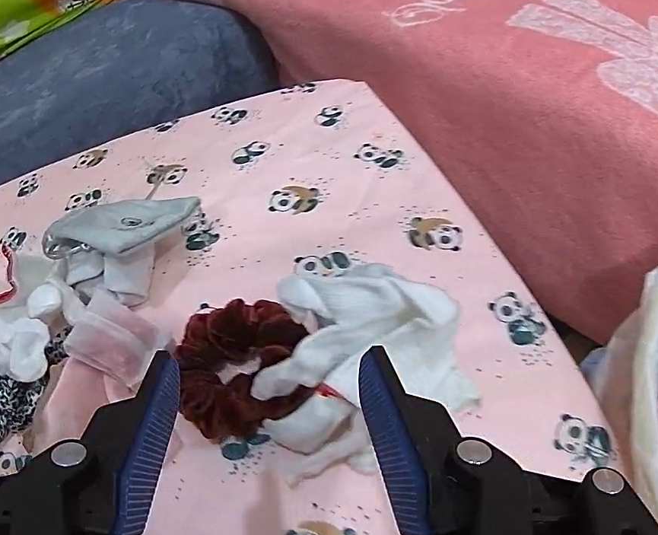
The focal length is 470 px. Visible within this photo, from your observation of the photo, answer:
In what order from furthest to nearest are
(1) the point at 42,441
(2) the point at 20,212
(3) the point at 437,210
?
1. (2) the point at 20,212
2. (3) the point at 437,210
3. (1) the point at 42,441

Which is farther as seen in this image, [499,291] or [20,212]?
[20,212]

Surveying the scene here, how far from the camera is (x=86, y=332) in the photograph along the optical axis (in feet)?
0.707

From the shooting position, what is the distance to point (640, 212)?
31.3 centimetres

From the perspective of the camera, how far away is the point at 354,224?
0.309 metres

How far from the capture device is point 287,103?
16.30 inches

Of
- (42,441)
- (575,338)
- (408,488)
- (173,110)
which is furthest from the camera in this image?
(173,110)

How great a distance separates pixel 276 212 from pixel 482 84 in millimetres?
215

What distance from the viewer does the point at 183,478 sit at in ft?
0.698

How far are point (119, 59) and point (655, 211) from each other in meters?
0.669

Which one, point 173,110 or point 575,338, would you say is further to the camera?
point 173,110

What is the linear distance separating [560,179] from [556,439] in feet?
0.781

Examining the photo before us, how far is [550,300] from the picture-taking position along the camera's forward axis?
43.7cm

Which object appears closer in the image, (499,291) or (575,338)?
(499,291)

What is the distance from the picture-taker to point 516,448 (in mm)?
207

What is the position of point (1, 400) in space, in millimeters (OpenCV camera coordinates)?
(-189, 81, 220)

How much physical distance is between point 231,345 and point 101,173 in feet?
0.777

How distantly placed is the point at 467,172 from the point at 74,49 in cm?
66.0

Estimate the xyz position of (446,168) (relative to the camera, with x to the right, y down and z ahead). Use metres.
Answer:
(0.123, -0.101, 0.474)

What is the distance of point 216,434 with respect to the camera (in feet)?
0.716

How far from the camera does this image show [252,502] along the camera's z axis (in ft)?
0.668

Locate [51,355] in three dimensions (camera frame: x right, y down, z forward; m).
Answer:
(-0.161, 0.053, 0.239)

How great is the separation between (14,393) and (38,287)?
6.6 centimetres
